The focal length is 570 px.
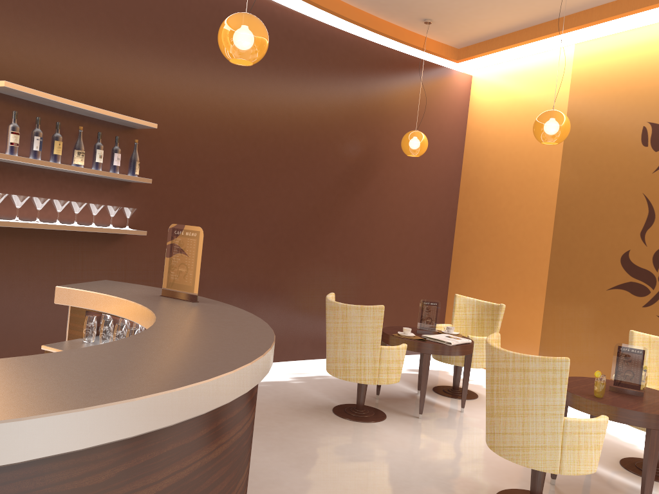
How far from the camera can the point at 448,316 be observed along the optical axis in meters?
7.53

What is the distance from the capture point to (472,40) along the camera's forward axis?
6.77 m

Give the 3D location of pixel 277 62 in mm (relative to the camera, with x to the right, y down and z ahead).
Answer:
(-534, -1883, 5808)

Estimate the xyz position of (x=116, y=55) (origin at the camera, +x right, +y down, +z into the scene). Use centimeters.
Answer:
(-168, -151, 451)

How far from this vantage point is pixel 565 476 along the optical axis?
13.4ft

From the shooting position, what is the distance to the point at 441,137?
23.9 feet

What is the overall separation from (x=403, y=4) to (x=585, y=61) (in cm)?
203

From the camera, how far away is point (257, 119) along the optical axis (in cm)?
571

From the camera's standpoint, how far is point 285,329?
20.3ft

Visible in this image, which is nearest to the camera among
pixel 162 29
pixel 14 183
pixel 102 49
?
pixel 14 183

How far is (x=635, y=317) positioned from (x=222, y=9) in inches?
190

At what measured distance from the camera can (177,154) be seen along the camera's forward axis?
5083 millimetres

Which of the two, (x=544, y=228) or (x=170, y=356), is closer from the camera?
(x=170, y=356)

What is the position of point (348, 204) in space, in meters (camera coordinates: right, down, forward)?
(0.22, -0.49, 6.58)

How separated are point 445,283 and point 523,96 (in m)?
2.52

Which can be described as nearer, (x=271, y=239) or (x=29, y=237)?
(x=29, y=237)

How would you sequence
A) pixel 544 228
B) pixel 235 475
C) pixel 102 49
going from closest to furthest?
pixel 235 475
pixel 102 49
pixel 544 228

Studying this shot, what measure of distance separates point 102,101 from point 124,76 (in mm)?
304

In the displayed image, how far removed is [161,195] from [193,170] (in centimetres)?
41

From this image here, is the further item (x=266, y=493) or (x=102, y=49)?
(x=102, y=49)

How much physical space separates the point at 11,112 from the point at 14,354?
66.2 inches

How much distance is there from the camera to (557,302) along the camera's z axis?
6.14 meters

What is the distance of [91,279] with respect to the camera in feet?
14.9
